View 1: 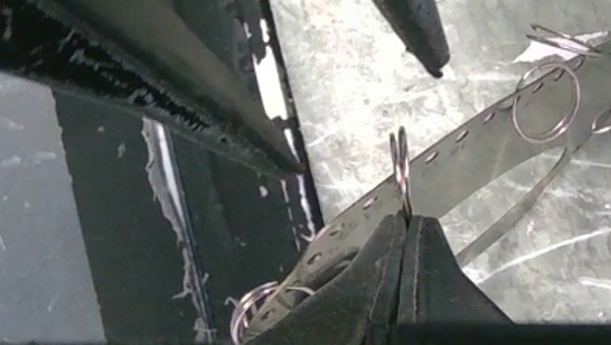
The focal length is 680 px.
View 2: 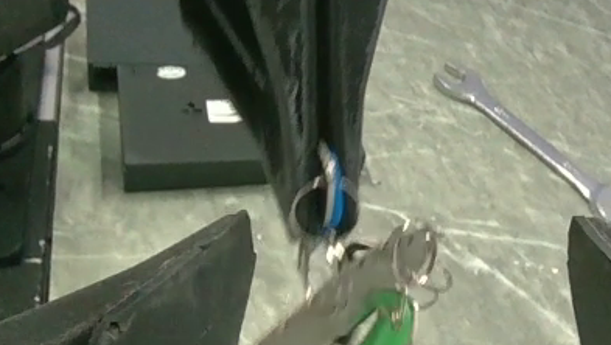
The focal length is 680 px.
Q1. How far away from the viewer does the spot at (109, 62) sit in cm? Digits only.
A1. 51

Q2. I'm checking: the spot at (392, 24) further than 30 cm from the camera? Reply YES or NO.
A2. YES.

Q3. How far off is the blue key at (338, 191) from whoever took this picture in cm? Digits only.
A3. 17

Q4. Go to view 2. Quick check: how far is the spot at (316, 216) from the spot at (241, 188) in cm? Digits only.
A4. 30

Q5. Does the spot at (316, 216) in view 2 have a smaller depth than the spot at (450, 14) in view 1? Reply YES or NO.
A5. YES.

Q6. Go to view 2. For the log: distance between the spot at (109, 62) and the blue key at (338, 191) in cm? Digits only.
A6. 37

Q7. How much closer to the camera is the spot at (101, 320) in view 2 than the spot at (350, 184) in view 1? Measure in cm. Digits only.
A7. 21

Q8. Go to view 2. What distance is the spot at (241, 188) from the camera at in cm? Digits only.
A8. 47

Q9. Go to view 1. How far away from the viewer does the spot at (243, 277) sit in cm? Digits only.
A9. 32

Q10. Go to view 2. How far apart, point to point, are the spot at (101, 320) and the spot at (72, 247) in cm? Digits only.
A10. 35

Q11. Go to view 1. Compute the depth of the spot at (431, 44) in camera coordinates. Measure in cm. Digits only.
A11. 12

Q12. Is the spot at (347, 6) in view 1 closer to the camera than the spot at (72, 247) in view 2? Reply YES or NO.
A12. YES.

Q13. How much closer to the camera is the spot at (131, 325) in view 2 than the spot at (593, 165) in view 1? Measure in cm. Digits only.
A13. 17

